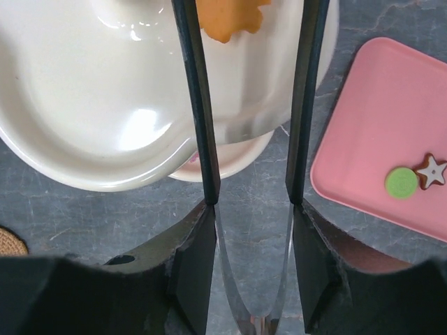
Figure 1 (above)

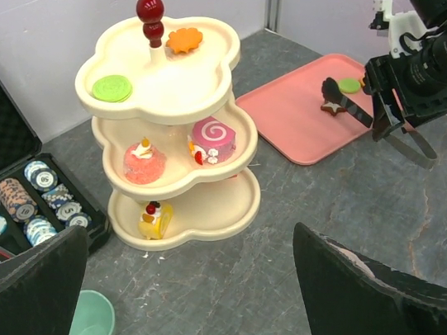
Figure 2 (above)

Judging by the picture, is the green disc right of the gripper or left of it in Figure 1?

right

